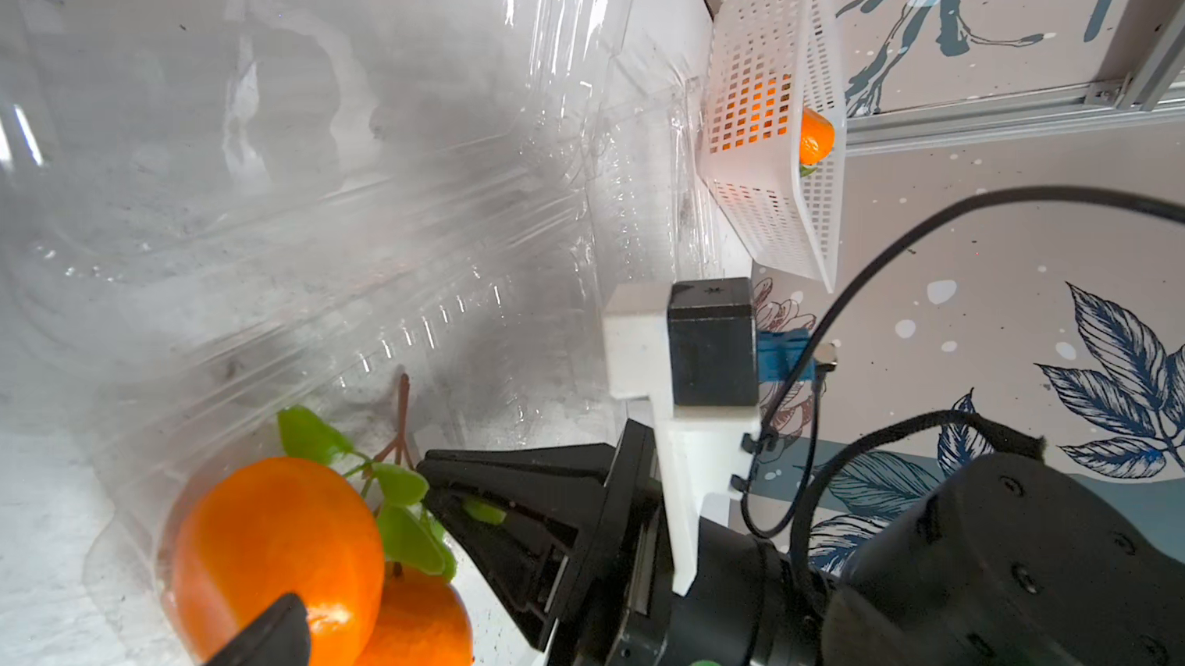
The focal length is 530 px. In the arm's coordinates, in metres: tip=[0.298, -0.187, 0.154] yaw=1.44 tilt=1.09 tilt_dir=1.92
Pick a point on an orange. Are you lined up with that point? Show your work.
Orange: pixel (278, 533)
Where the gripper would land, going straight down: (281, 512)
Gap right in the picture ~ -0.002 m
Gap up in the picture ~ -0.004 m
Picture right, in the arm's axes = (cos(yaw), sin(yaw)) = (cos(1.44), sin(1.44)) = (0.130, 0.991)
Picture up, in the arm's axes = (-sin(yaw), cos(yaw)) = (-0.991, 0.130)
Move = gap right * picture right + gap up * picture up = -0.002 * (0.130, 0.991) + (-0.004) * (-0.991, 0.130) = (0.004, -0.003) m
Target = tip + move = (0.298, -0.187) + (0.004, -0.003) = (0.302, -0.190) m
Distance to move = sqrt(0.004**2 + (-0.003)**2) = 0.005 m
Lined up (within 0.02 m)? 0.005 < 0.02, so yes
